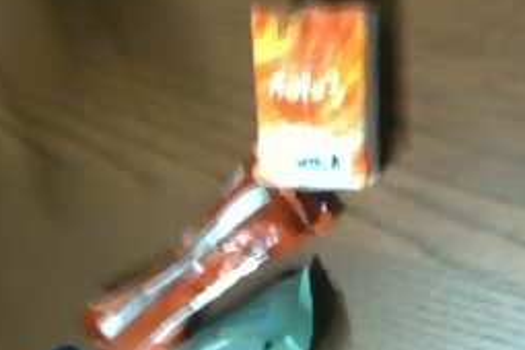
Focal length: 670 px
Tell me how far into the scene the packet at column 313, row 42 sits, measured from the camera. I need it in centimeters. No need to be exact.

27 centimeters

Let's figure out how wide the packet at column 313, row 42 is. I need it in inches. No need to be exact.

2 inches

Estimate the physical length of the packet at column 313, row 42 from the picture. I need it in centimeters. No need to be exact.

7 centimeters

